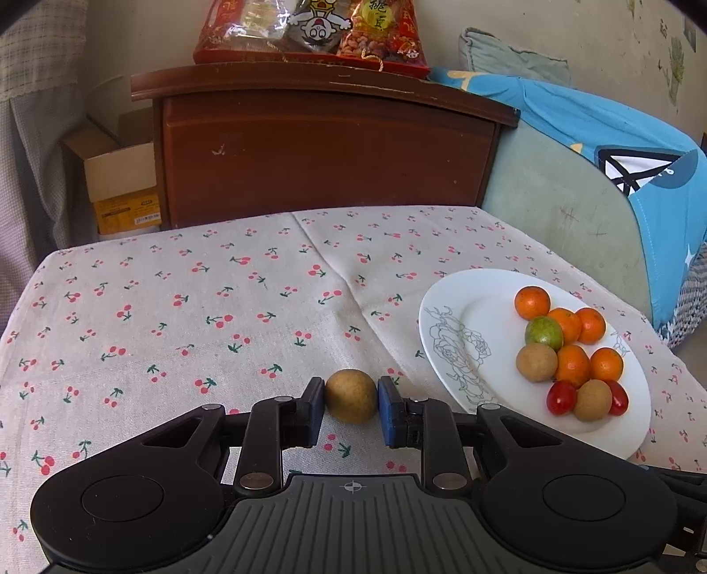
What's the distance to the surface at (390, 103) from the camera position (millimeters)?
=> 332 millimeters
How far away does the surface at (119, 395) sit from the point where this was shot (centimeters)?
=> 15.0 centimeters
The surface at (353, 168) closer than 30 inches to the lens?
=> yep
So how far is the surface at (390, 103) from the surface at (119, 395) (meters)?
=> 0.383 meters
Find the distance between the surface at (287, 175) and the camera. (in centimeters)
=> 34.8 centimeters
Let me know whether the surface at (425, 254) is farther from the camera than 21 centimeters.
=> yep
